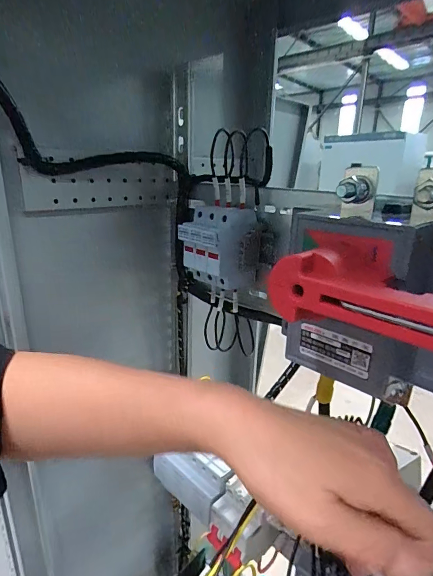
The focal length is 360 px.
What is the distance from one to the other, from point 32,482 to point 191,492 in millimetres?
191

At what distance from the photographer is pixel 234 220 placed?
0.34 meters

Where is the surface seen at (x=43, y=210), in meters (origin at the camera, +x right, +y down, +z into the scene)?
(-0.171, -0.077, 0.355)

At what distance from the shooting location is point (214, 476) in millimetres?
425

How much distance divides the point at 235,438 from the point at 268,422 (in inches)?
0.87

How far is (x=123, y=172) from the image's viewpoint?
38.2 centimetres

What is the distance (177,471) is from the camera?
0.45 metres

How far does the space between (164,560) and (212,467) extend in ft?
1.05

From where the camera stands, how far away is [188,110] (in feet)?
1.41

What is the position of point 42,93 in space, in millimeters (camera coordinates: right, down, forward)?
(-163, -183, 337)

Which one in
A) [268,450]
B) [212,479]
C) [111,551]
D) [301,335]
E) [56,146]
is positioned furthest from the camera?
[111,551]

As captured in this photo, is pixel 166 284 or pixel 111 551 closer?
pixel 166 284

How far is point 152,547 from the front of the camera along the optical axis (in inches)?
23.48

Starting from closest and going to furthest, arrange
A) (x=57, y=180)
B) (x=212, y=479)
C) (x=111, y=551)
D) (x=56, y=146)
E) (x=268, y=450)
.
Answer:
(x=268, y=450) < (x=57, y=180) < (x=212, y=479) < (x=56, y=146) < (x=111, y=551)

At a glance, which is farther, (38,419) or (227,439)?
(38,419)

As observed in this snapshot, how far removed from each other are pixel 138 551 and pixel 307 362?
1.749 feet

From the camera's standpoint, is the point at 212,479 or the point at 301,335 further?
the point at 212,479

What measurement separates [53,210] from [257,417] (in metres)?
0.28

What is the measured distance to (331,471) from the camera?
196mm

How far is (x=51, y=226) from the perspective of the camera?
14.59 inches

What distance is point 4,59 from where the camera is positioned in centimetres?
29.9

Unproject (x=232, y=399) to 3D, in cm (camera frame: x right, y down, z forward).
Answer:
(1.0, 7.1, 23.0)

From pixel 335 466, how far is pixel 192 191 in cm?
32.1
